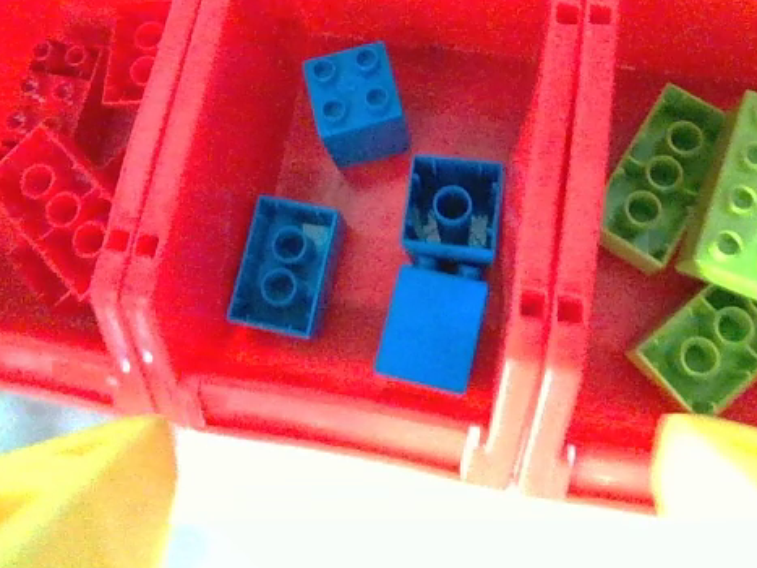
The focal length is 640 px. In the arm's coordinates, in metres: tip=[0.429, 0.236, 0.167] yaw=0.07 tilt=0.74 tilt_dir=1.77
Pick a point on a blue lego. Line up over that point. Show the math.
Blue lego: pixel (355, 101)
Going straight down, the gripper lands at: (455, 418)
Gap right in the picture ≈ -0.033 m
Gap up in the picture ≈ 0.110 m
Picture right, in the arm's axes = (cos(yaw), sin(yaw)) = (cos(0.07), sin(0.07)) = (0.998, 0.070)
Picture up, in the arm's axes = (-sin(yaw), cos(yaw)) = (-0.070, 0.998)
Move = gap right * picture right + gap up * picture up = -0.033 * (0.998, 0.070) + 0.110 * (-0.070, 0.998) = (-0.041, 0.107) m
Target = tip + move = (0.429, 0.236) + (-0.041, 0.107) = (0.388, 0.343) m
Length of the move = sqrt((-0.041)^2 + 0.107^2) = 0.115 m
Lined up to begin with (within 0.02 m)? 0.115 >= 0.02, so no
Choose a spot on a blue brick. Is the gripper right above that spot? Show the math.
Blue brick: pixel (287, 268)
Going straight down, the gripper lands at: (455, 418)
Gap right in the picture ≈ -0.061 m
Gap up in the picture ≈ 0.052 m
Picture right, in the arm's axes = (cos(yaw), sin(yaw)) = (cos(0.07), sin(0.07)) = (0.998, 0.070)
Picture up, in the arm's axes = (-sin(yaw), cos(yaw)) = (-0.070, 0.998)
Move = gap right * picture right + gap up * picture up = -0.061 * (0.998, 0.070) + 0.052 * (-0.070, 0.998) = (-0.065, 0.048) m
Target = tip + move = (0.429, 0.236) + (-0.065, 0.048) = (0.364, 0.284) m
Length of the move = sqrt((-0.065)^2 + 0.048^2) = 0.081 m
Lined up (within 0.02 m)? 0.081 >= 0.02, so no
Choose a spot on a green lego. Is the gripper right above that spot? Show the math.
Green lego: pixel (658, 179)
Going straight down, the gripper lands at: (455, 418)
Gap right in the picture ≈ 0.076 m
Gap up in the picture ≈ 0.084 m
Picture right, in the arm's axes = (cos(yaw), sin(yaw)) = (cos(0.07), sin(0.07)) = (0.998, 0.070)
Picture up, in the arm's axes = (-sin(yaw), cos(yaw)) = (-0.070, 0.998)
Move = gap right * picture right + gap up * picture up = 0.076 * (0.998, 0.070) + 0.084 * (-0.070, 0.998) = (0.070, 0.089) m
Target = tip + move = (0.429, 0.236) + (0.070, 0.089) = (0.499, 0.325) m
Length of the move = sqrt(0.070^2 + 0.089^2) = 0.113 m
Lined up (within 0.02 m)? 0.113 >= 0.02, so no
